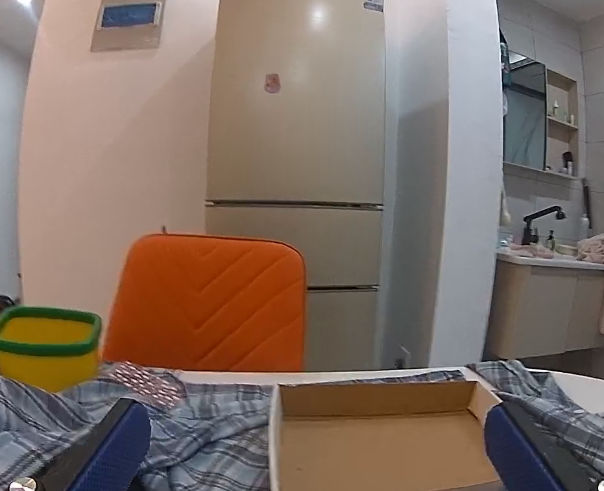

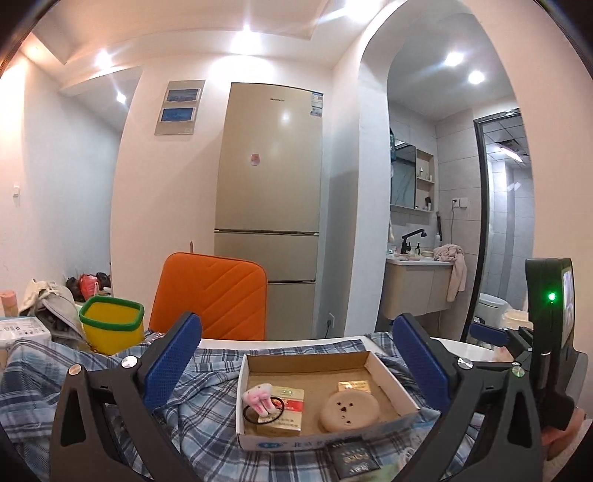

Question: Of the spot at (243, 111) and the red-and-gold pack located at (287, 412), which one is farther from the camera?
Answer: Probably the spot at (243, 111).

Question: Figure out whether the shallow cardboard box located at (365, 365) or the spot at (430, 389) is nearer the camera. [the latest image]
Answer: Pretty sure it's the spot at (430, 389).

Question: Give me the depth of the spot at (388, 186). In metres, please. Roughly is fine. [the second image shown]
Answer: It's about 1.3 m away.

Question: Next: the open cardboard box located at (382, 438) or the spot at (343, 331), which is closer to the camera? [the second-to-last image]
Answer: It looks like the open cardboard box located at (382, 438) is nearer.

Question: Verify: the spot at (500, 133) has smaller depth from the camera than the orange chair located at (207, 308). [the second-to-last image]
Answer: no

